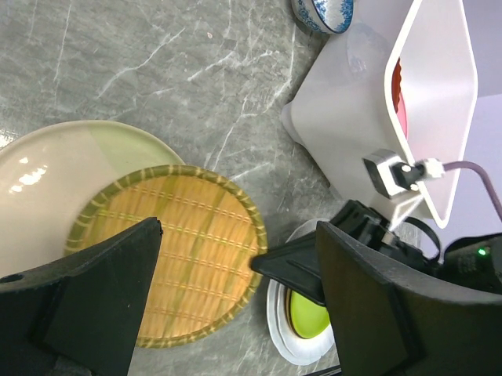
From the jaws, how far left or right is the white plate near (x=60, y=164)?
left 15.4 centimeters
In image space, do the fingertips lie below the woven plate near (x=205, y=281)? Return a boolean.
false
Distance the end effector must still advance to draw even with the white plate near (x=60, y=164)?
9.4 centimeters
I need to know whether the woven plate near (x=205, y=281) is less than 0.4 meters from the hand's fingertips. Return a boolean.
true
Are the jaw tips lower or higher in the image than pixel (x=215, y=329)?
higher
